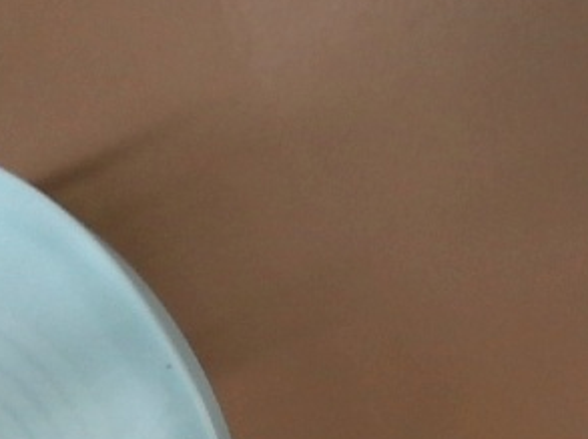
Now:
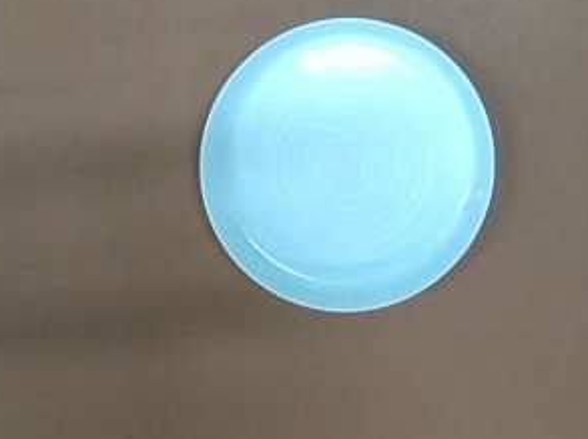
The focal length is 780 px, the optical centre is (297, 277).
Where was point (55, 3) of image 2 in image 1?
[206, 19]
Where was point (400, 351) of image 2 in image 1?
out of view
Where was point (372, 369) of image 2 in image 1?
out of view
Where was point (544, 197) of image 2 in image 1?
out of view
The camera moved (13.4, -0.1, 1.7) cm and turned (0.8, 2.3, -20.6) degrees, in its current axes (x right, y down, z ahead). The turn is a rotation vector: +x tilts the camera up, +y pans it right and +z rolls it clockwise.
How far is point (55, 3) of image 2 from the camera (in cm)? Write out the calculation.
Same point in image 1: (206, 19)
Lens distortion: small
Without the rotation = (206, 19) rotated by (-0.8, -2.3, 20.6) degrees = (270, 9)
Shift in x = 270 - 55 = 215 px
Pixels from centre = 270 - 297 = -27 px
Depth = (focal length * move right - pixels from centre * move ahead) / shift = (780 * 13.4 - (-27) * 1.7) / 215 = (10452 - (-45.9)) / 215 = 10497.9 / 215 = 48.8 cm
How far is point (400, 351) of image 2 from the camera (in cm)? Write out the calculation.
Same point in image 1: out of view, so can't triangulate
Estimated depth ≈ 54.0 cm
